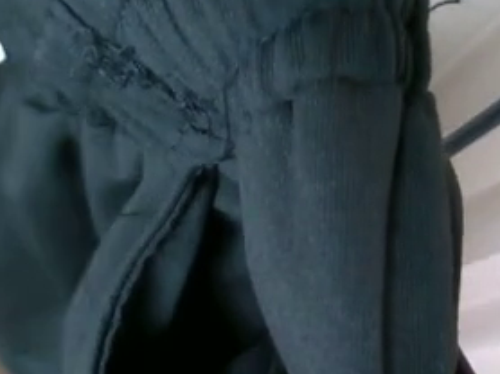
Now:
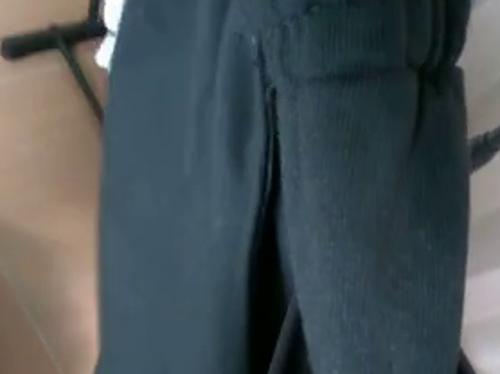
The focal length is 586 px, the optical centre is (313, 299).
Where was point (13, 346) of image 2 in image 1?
out of view
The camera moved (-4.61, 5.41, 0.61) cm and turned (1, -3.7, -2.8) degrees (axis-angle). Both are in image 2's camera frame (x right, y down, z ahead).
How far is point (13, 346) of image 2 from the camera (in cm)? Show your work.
Same point in image 1: out of view, so can't triangulate
Depth ≈ 113.3 cm
